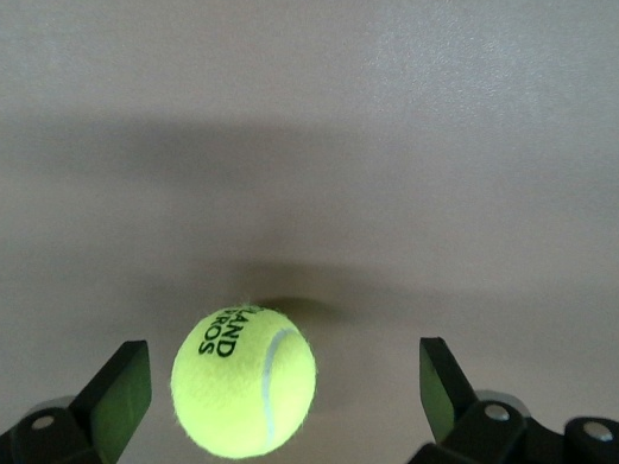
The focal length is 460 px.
(1) Is the yellow-green tennis ball at pixel (242, 383) less than 90 mm from the gripper's fingertips?
Solution: yes
